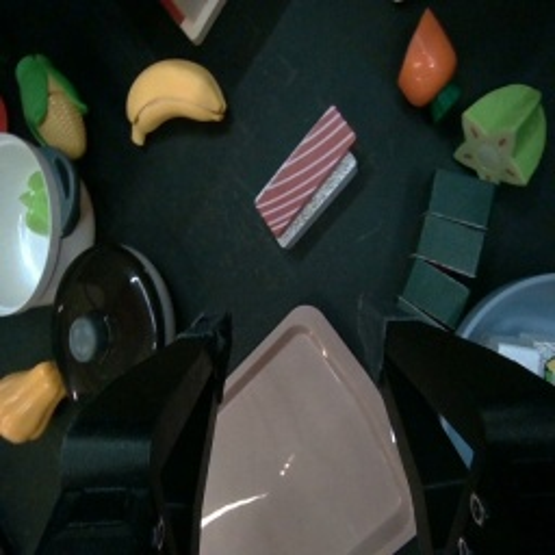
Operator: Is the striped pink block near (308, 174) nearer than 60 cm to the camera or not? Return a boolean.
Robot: True
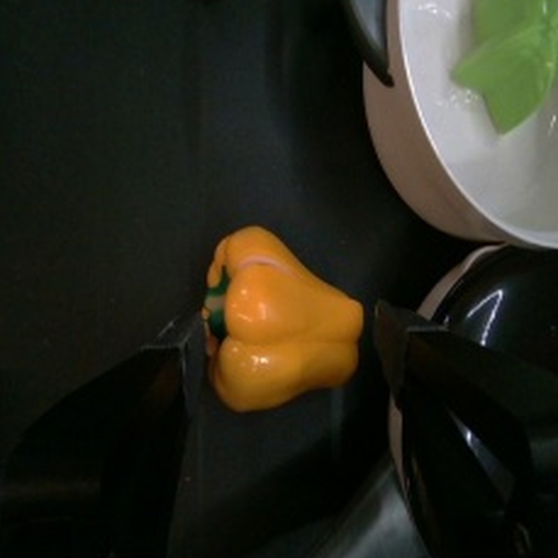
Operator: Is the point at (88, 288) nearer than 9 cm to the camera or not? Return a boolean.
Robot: False
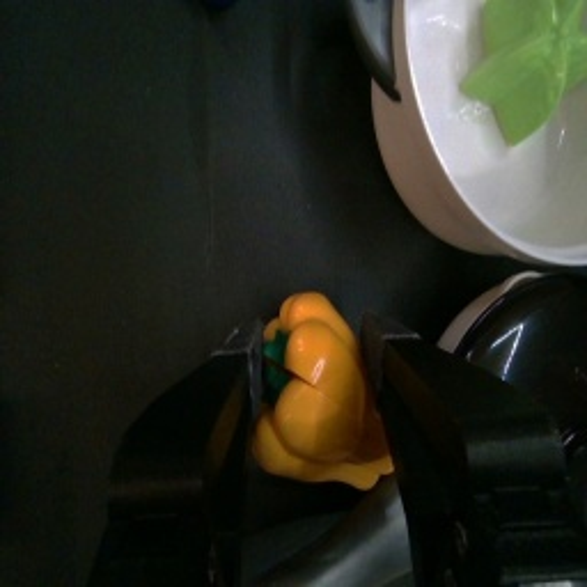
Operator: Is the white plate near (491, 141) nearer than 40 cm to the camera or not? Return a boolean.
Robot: True
